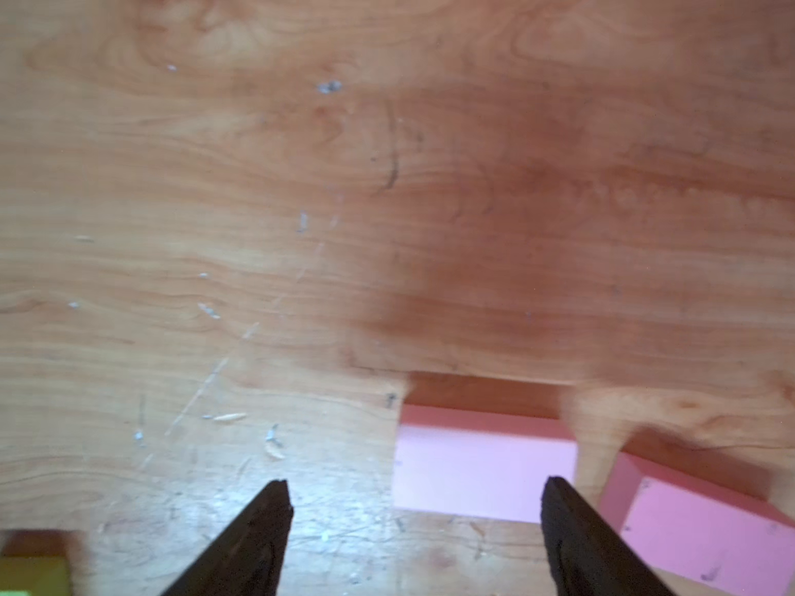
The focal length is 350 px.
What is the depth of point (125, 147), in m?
0.125
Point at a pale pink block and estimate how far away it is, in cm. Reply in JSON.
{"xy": [474, 461], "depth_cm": 11.5}
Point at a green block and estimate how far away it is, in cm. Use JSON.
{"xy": [17, 586], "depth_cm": 12.8}
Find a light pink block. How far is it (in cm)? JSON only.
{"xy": [701, 530], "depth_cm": 11.4}
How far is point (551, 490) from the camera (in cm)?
9.3
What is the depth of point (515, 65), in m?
0.119
